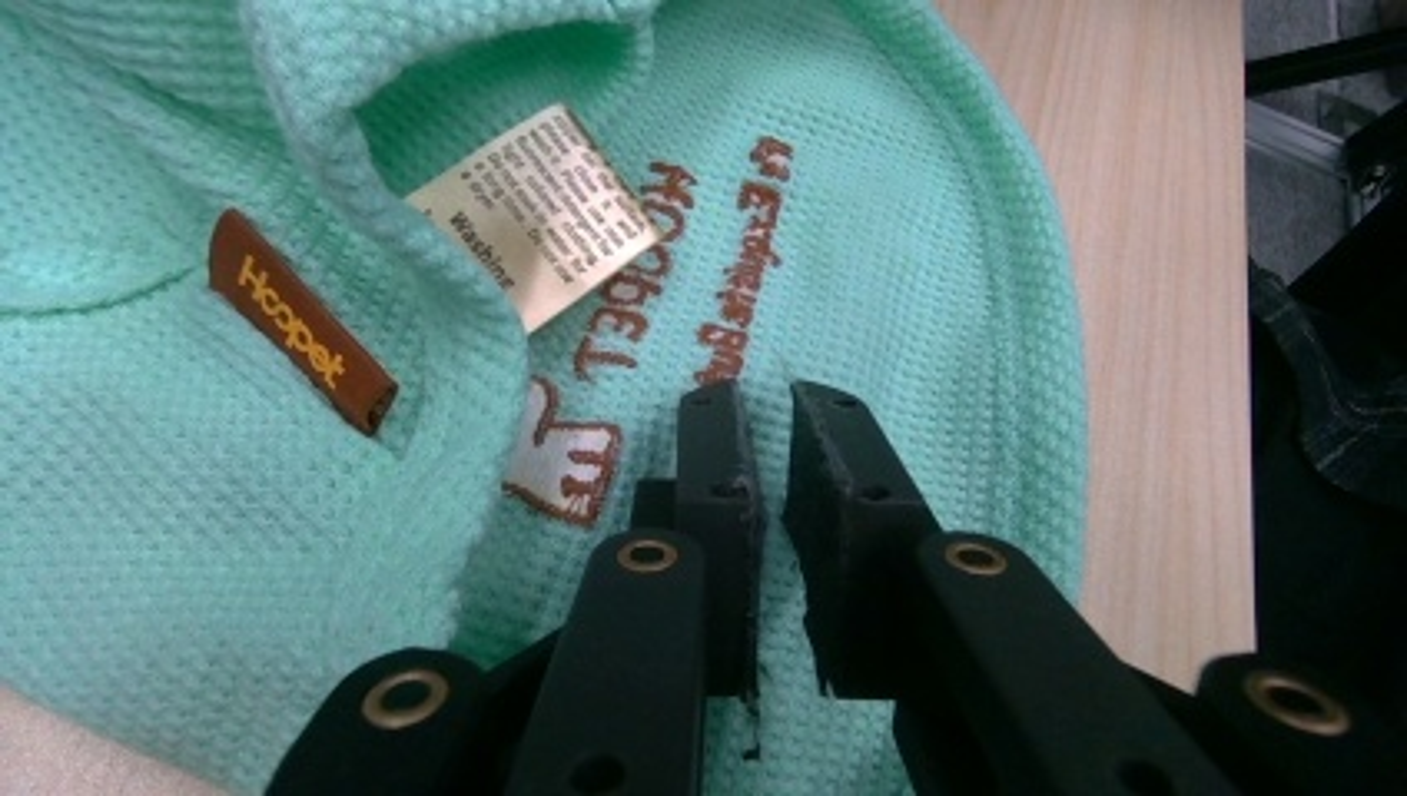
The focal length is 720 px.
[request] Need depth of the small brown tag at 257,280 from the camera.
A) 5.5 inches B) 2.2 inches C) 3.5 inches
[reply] C
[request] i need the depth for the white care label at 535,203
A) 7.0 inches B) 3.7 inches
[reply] B
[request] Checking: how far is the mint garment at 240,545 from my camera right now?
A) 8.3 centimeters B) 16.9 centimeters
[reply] A
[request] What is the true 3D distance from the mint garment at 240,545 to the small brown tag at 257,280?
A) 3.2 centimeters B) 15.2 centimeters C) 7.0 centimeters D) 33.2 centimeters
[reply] A
